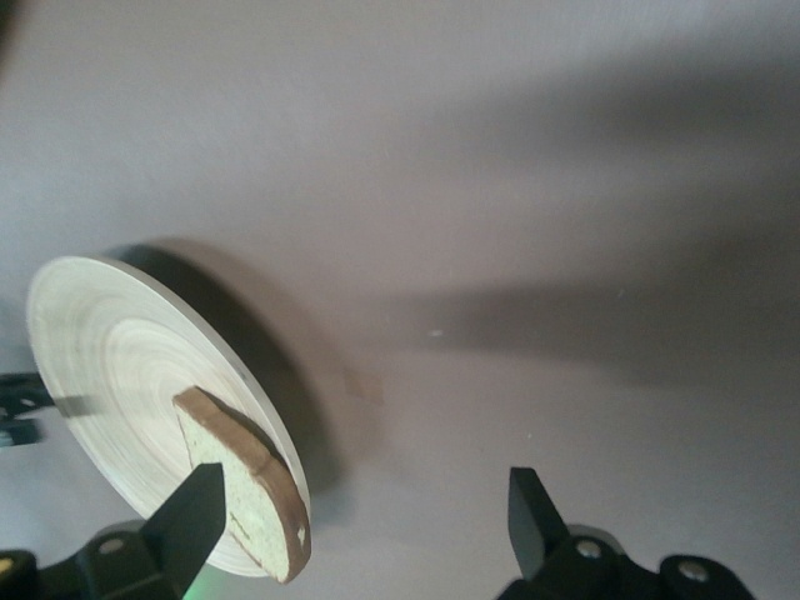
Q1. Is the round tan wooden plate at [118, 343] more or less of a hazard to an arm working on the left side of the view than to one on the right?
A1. more

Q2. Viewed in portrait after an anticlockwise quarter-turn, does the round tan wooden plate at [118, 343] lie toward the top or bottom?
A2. bottom

